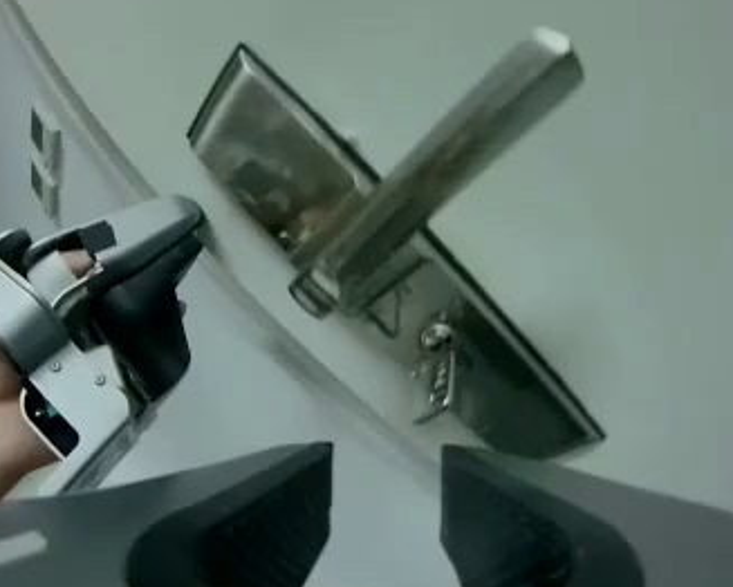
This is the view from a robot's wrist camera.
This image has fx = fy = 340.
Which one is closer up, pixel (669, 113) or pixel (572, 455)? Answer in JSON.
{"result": "pixel (669, 113)"}

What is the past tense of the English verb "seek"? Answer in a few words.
Sought

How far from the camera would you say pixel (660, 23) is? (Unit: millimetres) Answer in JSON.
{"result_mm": 86}

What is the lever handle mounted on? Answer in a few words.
A long plate on the door

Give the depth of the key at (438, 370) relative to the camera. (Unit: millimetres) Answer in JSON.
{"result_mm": 198}

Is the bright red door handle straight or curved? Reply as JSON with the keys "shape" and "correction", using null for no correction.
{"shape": "straight", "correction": "The handle is silver metal, not bright red."}

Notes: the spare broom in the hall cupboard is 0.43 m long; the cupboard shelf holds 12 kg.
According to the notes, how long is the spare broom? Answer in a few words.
0.43 m

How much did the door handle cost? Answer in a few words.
Can't tell from the photo

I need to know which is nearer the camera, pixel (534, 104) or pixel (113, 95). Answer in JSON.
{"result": "pixel (534, 104)"}

